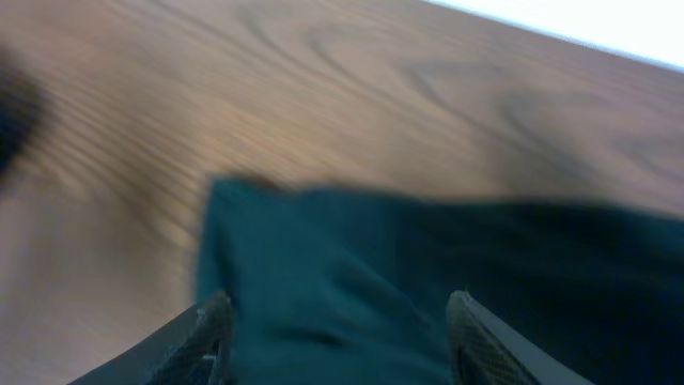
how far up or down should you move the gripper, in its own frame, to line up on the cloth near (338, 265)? The gripper should go 9.3cm down.
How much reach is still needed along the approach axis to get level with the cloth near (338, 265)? 14.9cm along the approach axis.
